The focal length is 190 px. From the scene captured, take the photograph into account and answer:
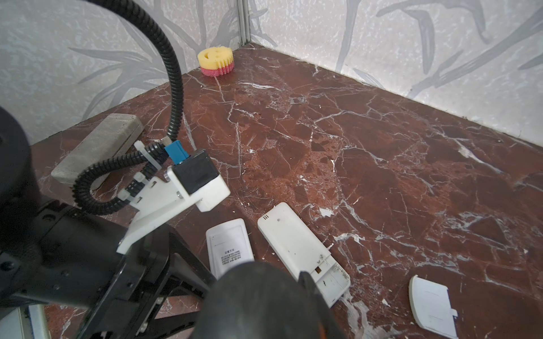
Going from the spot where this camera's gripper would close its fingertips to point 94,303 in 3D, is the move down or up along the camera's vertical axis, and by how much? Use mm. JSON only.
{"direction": "down", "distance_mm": 34}

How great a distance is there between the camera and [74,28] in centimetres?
43.4

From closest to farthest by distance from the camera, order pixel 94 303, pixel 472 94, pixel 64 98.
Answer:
pixel 94 303
pixel 472 94
pixel 64 98

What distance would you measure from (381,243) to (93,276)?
308 millimetres

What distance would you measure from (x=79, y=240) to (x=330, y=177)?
1.029ft

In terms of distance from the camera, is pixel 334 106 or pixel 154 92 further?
pixel 154 92

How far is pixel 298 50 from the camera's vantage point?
62.7 centimetres

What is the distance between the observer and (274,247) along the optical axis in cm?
25.2

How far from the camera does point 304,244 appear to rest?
0.814ft

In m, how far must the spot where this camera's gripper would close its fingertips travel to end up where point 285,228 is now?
0.171

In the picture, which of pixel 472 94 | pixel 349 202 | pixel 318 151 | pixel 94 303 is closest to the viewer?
pixel 94 303

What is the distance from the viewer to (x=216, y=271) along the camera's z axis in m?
0.236

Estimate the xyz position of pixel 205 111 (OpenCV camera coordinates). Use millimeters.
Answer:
(-142, -134, 459)

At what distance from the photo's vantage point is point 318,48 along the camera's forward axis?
1.910ft

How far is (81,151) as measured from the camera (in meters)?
0.344

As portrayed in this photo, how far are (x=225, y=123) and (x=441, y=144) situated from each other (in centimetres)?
43.2

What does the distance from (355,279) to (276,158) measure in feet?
0.697

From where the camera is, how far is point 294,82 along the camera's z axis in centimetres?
52.0

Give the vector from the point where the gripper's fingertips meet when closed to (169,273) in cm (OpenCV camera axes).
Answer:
(-6.8, 1.9, 4.4)

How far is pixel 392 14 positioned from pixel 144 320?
616 millimetres

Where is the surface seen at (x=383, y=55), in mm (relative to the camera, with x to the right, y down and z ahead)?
(299, -270, 476)

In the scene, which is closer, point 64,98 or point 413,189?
point 413,189

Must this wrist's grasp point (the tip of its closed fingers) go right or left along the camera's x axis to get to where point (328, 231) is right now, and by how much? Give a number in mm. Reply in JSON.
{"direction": "right", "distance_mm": 93}

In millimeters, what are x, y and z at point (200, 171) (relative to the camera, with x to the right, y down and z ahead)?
(-49, 1, 146)

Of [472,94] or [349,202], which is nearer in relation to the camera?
[349,202]

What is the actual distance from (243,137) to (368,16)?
1.349 feet

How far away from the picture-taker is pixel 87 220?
0.138 meters
